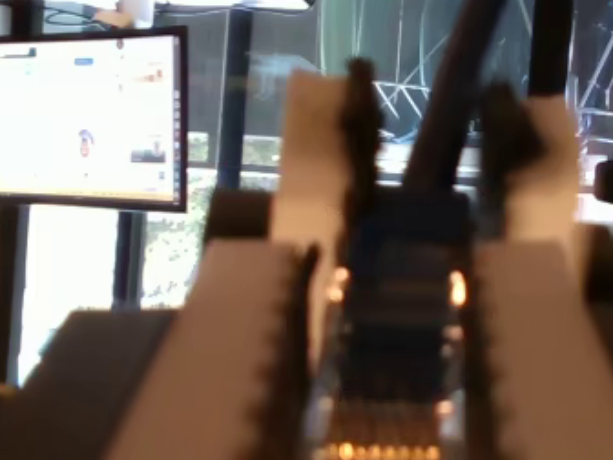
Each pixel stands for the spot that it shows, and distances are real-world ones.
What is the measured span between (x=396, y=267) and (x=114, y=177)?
2.091 metres

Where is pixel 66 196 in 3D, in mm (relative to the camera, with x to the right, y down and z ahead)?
(-468, -65, 2240)

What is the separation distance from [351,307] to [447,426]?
0.024m

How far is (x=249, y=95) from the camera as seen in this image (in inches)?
110.90

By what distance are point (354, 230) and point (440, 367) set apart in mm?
34

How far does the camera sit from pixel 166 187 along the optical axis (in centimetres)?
211.6

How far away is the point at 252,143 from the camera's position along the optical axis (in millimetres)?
2819

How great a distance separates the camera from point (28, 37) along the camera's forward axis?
2287 mm

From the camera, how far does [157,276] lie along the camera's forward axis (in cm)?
303.0

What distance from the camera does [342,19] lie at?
8.931 ft

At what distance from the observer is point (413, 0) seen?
2.659 m

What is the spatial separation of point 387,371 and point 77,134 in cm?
217.2

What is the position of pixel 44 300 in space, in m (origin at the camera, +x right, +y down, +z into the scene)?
(-0.674, 0.183, 2.947)

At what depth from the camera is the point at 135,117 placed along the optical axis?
214.7cm

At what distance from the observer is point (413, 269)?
0.407 feet

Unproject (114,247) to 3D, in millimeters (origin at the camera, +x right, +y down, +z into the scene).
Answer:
(-504, 47, 2983)

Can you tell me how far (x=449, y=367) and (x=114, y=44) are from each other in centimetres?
213.2
